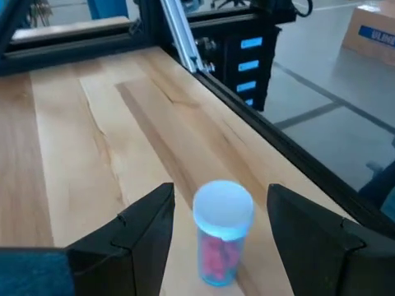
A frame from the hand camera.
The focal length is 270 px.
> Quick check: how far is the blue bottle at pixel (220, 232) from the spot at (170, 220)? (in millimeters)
about 25 mm
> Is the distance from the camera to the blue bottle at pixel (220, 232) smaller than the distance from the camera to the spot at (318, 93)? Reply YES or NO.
YES
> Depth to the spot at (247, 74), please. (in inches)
about 20.6 in
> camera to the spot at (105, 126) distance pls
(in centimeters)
about 26.2 cm
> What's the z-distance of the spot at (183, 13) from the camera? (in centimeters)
about 36.2 cm
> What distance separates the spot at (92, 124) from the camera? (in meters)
about 0.264 m
